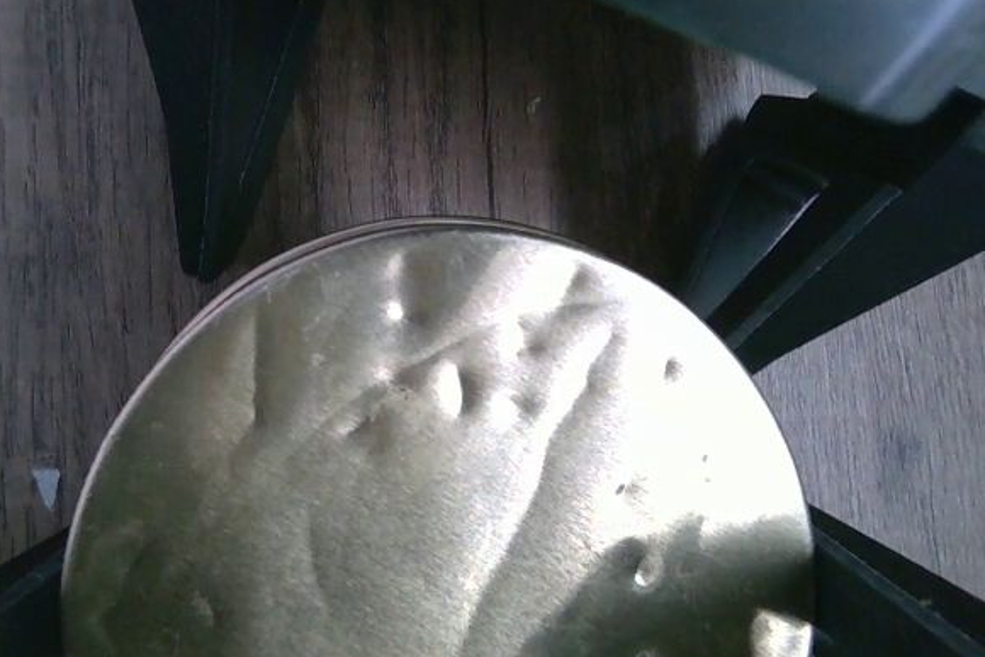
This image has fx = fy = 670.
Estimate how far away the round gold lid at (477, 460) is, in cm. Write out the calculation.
Actual span ≈ 7.5 cm
Endpoints: (97, 460), (790, 460)
Span in the image = 790 - 97 = 693 px
Depth = focal length · actual span / span in the image = 670 · 7.5 / 693 = 7.3 cm
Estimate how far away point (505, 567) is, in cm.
7.2
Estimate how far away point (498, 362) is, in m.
0.07
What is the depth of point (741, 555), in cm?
7.4
